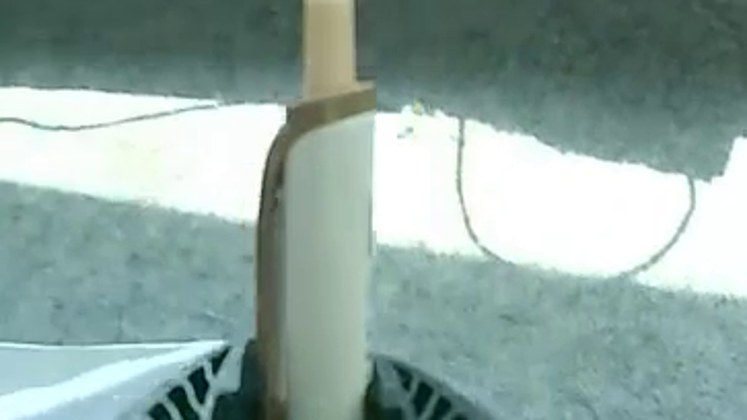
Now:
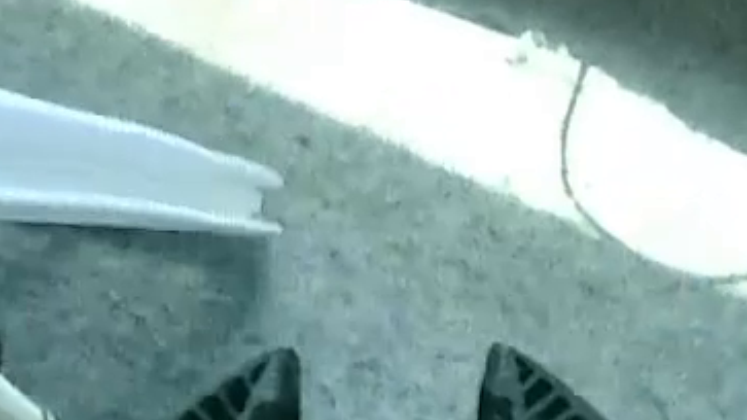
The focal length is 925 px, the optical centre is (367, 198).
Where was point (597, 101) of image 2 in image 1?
[479, 149]
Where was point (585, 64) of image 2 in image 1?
[461, 119]
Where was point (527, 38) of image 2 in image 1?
[408, 110]
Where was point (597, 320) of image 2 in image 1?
[519, 343]
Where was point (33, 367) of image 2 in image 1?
out of view
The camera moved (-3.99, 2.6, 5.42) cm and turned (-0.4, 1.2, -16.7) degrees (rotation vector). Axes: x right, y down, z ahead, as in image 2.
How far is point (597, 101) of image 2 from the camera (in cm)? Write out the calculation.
Same point in image 1: (479, 149)
Lens distortion: small
Without the rotation = (479, 149) rotated by (0.4, -1.2, 16.7) degrees = (470, 174)
Disparity in x = 470 - 597 = -127 px
Pixels from centre = 470 - 367 = 103 px
Depth = (focal length * move right - pixels from centre * move ahead) / disparity = (925 * (-3.99) - 103 * 5.42) / (-127) = (-3690.75 - 558.26) / (-127) = -4249.01 / (-127) = 33.5 cm
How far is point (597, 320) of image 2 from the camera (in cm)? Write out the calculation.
Same point in image 1: (519, 343)
Lens distortion: small
Without the rotation = (519, 343) rotated by (0.4, -1.2, 16.7) degrees = (452, 371)
Disparity in x = 452 - 597 = -145 px
Pixels from centre = 452 - 367 = 85 px
Depth = (focal length * move right - pixels from centre * move ahead) / disparity = (925 * (-3.99) - 85 * 5.42) / (-145) = (-3690.75 - 460.7) / (-145) = -4151.45 / (-145) = 28.6 cm
